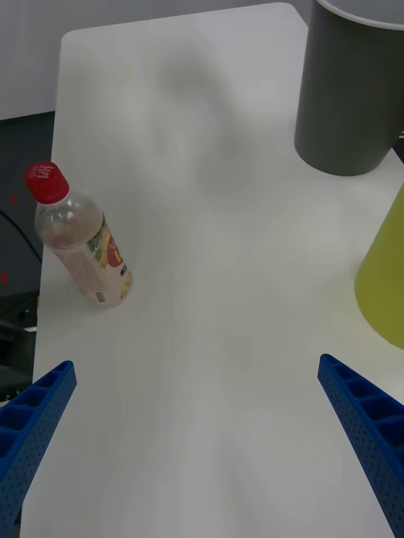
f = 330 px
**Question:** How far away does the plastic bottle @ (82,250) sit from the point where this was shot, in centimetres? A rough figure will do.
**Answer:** 33 centimetres

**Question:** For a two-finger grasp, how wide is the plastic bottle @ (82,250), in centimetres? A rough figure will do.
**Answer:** 7 centimetres

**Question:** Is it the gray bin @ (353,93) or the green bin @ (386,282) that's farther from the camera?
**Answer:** the gray bin

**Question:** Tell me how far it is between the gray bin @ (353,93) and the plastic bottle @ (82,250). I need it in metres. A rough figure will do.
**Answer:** 0.39 metres

